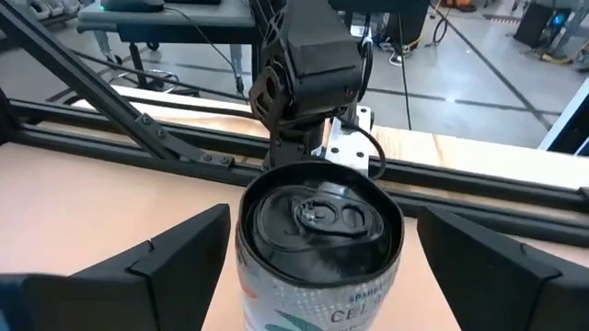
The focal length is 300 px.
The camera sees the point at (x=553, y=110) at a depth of 2.3 m.
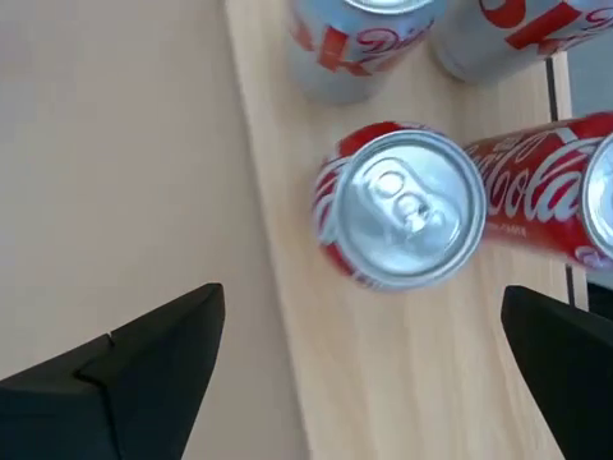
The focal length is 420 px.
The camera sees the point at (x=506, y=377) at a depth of 0.3 m.
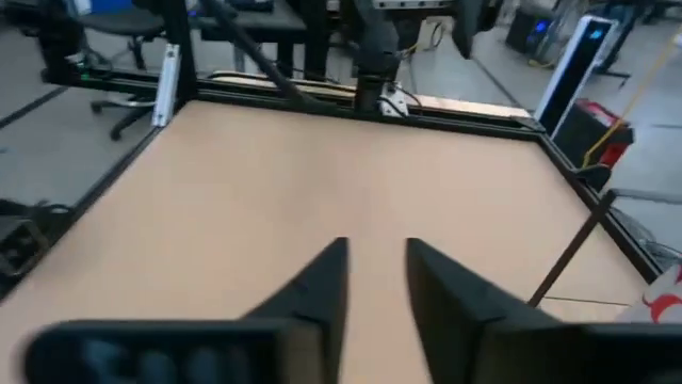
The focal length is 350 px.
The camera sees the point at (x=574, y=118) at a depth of 2.0 m.
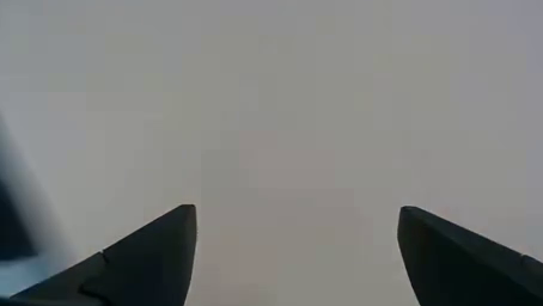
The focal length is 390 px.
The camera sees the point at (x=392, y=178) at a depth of 0.3 m.
